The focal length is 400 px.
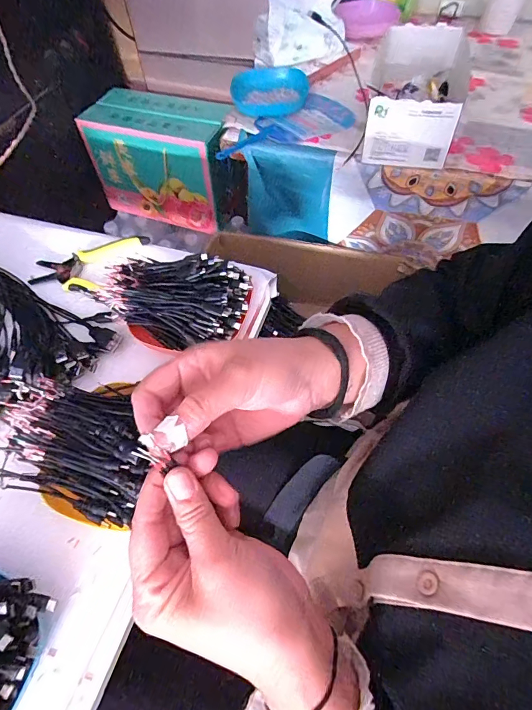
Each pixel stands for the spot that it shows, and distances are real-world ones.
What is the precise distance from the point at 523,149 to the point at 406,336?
1.566ft

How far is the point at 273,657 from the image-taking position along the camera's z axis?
200 mm

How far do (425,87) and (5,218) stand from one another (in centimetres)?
68.2

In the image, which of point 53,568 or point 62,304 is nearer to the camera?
point 53,568

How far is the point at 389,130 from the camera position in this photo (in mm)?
577

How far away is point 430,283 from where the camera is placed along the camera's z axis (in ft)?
1.224

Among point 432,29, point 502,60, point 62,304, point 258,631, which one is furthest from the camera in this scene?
point 502,60

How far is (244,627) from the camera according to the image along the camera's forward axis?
0.654 ft

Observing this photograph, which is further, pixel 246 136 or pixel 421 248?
pixel 421 248

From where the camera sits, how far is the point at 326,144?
0.658m

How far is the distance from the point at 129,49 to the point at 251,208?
0.496 m

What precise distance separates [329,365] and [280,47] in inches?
28.89

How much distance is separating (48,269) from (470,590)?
58.2cm

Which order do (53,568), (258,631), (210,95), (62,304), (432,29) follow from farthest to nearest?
(210,95), (432,29), (62,304), (53,568), (258,631)

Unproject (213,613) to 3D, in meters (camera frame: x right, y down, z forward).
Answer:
(-0.026, 0.127, 0.200)

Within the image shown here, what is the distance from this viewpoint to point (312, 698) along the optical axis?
0.656 feet

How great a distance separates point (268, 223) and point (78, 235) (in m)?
0.378

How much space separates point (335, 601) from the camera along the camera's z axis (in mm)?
313

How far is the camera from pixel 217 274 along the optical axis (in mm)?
440

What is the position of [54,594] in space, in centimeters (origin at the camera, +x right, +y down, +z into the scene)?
(-18.3, 20.5, 34.3)

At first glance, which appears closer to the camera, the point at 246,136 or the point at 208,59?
the point at 246,136

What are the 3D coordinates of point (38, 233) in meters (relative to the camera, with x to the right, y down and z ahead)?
(-0.351, -0.189, 0.603)

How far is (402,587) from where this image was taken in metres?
0.230
